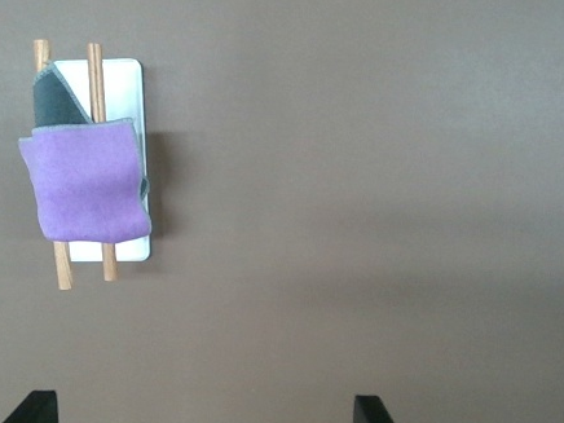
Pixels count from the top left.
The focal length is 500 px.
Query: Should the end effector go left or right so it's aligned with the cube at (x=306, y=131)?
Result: There isn't a cube in this view.
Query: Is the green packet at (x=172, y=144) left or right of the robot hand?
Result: This image doesn't seem to have a green packet in it.
Query: Left or right of the claw is the towel at (x=86, y=186)?
Result: Left.
